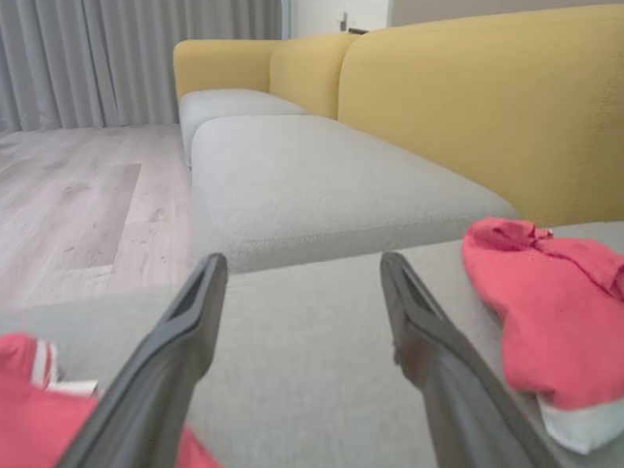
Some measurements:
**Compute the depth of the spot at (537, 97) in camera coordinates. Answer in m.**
0.705 m.

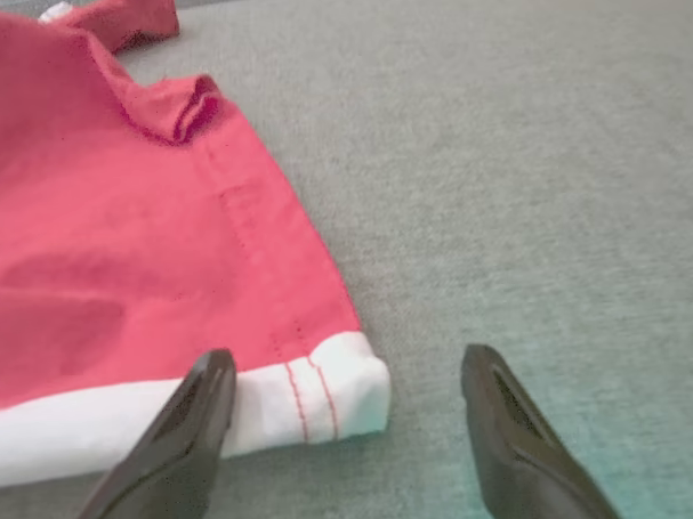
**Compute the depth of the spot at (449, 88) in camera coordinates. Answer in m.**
0.196 m.

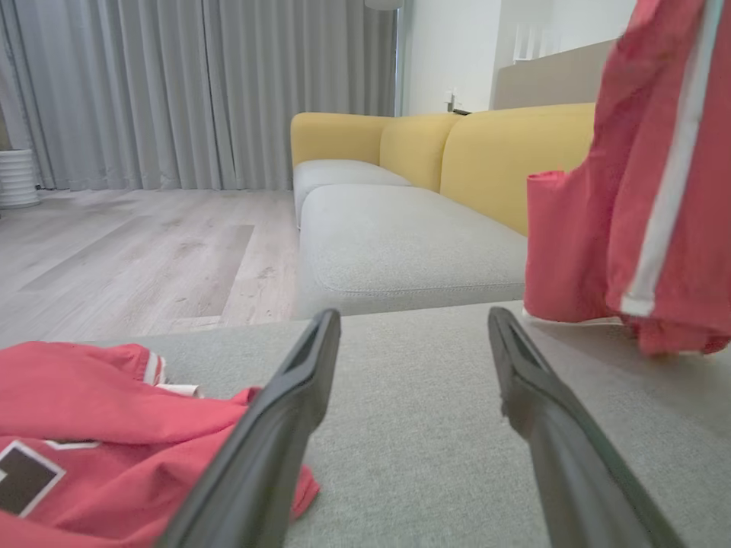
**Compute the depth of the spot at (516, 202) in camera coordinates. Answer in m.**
1.031 m.

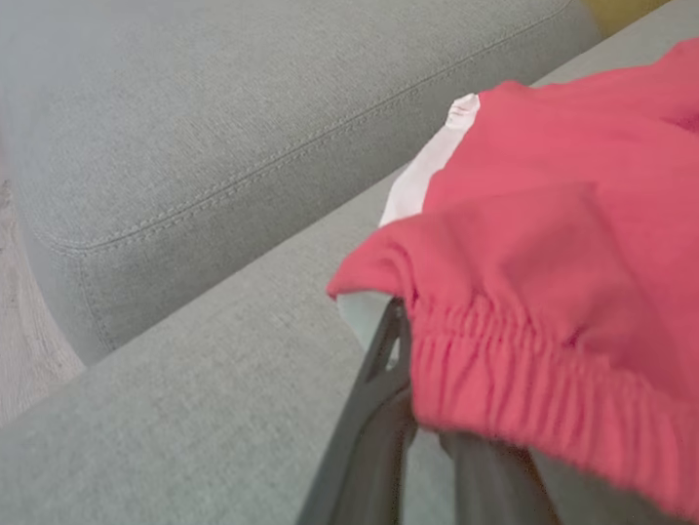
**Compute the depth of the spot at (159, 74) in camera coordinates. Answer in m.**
0.419 m.

